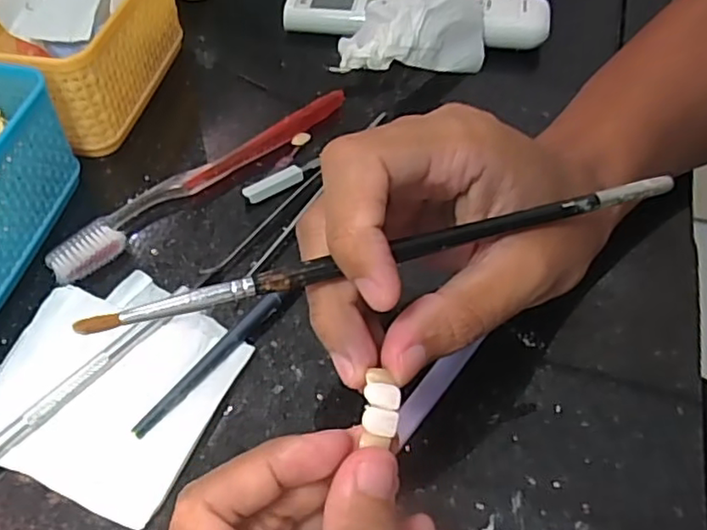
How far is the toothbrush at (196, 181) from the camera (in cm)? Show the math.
Edges: (52, 274), (338, 91)
True span parallel to the image plane ≈ 18.1 cm
Span in the image = √((338 - 52)² + (274 - 91)²) = 340 px
Focal length ≈ 620 px
Distance = focal length · true span / span in the image = 620 · 18.1 / 340 = 33.0 cm
